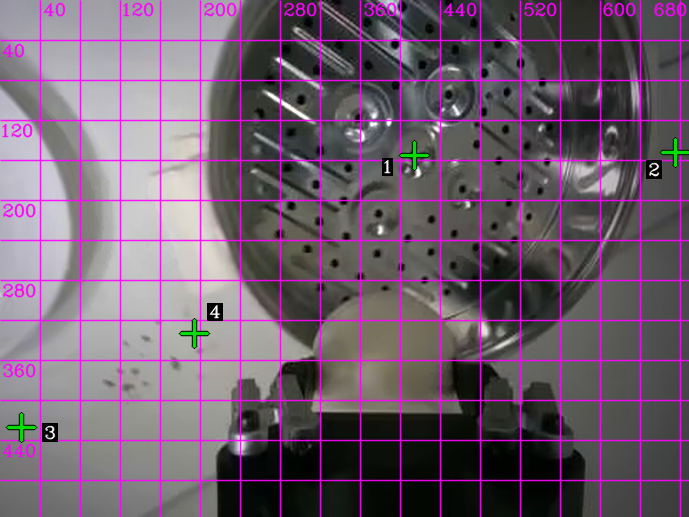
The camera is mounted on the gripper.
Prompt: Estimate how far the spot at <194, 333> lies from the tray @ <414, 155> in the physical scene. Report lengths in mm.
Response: I'd say 309 mm.

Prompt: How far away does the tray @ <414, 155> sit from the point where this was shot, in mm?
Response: The camera is 357 mm from the tray @ <414, 155>.

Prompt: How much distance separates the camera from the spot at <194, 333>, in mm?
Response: 509 mm.

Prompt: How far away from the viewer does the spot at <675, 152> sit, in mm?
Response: Close to 594 mm.

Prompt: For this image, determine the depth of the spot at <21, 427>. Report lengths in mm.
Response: Looks like 493 mm.

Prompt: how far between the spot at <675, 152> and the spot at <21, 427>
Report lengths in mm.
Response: Estimated: 842 mm.

